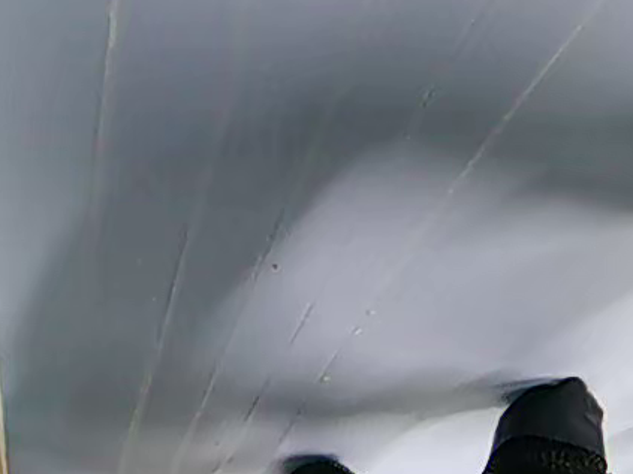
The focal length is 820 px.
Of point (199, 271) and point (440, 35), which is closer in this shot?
point (440, 35)

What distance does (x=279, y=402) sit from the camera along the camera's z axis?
0.136 m

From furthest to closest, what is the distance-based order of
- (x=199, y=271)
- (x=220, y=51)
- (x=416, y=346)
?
(x=416, y=346), (x=199, y=271), (x=220, y=51)

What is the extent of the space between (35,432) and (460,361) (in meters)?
0.070

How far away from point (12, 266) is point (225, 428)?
0.183 ft

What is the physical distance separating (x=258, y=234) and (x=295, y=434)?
0.061m

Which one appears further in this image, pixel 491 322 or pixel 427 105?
pixel 491 322

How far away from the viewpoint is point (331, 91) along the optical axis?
83 mm

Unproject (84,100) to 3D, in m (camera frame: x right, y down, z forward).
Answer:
(-0.022, -0.013, 0.078)

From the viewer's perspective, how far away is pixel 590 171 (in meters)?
0.100

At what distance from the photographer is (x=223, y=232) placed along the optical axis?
0.321 feet

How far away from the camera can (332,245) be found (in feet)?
0.341

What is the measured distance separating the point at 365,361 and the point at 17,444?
0.059 metres

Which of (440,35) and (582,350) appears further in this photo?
(582,350)

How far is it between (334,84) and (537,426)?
8.2 centimetres

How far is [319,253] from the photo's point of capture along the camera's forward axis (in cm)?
10.4

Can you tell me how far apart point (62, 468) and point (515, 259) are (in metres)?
0.086

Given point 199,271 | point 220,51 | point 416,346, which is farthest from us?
point 416,346

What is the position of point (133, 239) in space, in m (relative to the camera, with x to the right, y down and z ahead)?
(-0.022, 0.000, 0.096)

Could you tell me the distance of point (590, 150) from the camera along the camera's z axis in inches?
3.82

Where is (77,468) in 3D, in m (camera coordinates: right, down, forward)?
(-0.042, 0.041, 0.144)

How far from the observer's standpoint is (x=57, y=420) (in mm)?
128

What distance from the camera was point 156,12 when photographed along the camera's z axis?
0.071 m
